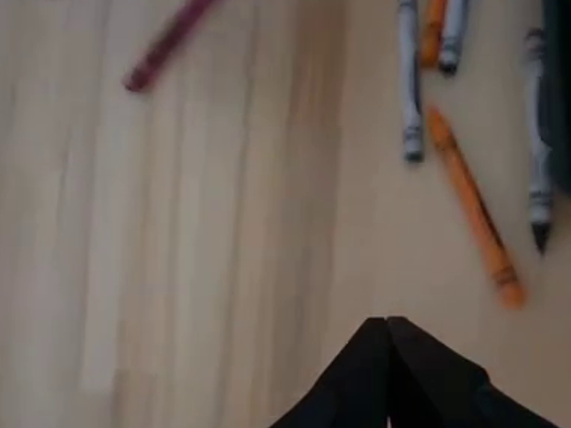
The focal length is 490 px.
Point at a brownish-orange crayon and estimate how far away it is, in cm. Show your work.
Position in the image: (496, 258)
Edge pixels: (429, 111), (518, 307)
Size in the image = √((518 - 429)² + (307 - 111)²) = 215 px
True size ≈ 9.2 cm
Distance = focal length × true size / size in the image = 490 × 9.2 / 215 = 21.0 cm
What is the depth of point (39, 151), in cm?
28.3
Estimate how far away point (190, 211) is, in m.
0.25
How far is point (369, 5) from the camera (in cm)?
23.0
